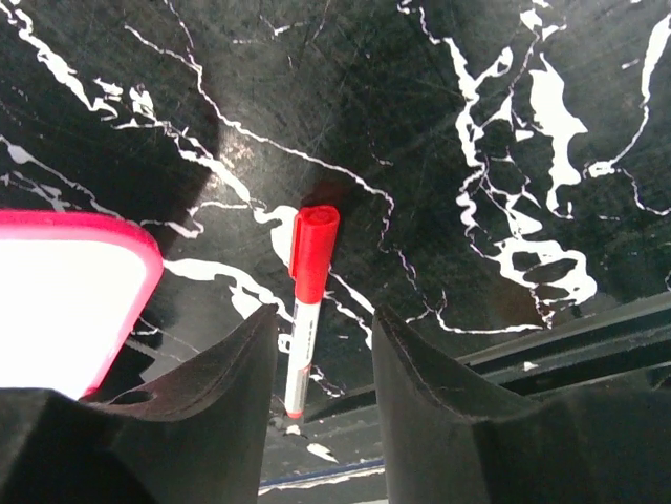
**Distance of the red-capped marker located at <308, 295> from the lens?
A. 38.5 centimetres
B. 10.9 centimetres
C. 25.3 centimetres
D. 16.6 centimetres**
D.

**How far is pixel <341, 315> from me, looking through this camera?
A. 4.9 centimetres
B. 18.9 centimetres
C. 9.6 centimetres**
B.

**What's the range from the camera to pixel <171, 396>?
A. 7.2 centimetres
B. 4.5 centimetres
C. 11.6 centimetres
D. 18.7 centimetres**
A.

**Estimate the distance between the camera and pixel <114, 122>.
A. 13.4 centimetres
B. 27.7 centimetres**
A.

**What's the distance to pixel <59, 55> from the camera position?
A. 18.4 centimetres
B. 12.1 centimetres
C. 28.0 centimetres**
B.

**distance camera pixel <381, 244>
A. 15.8 centimetres
B. 7.8 centimetres**
A.

**Is the camera closer to pixel <599, 413> than to pixel <454, 176>?
A. No
B. Yes**
B.

**Calculate the distance from pixel <114, 122> to the red-capped marker located at <308, 295>.
A. 4.2 centimetres
B. 17.0 centimetres
C. 8.5 centimetres**
C.

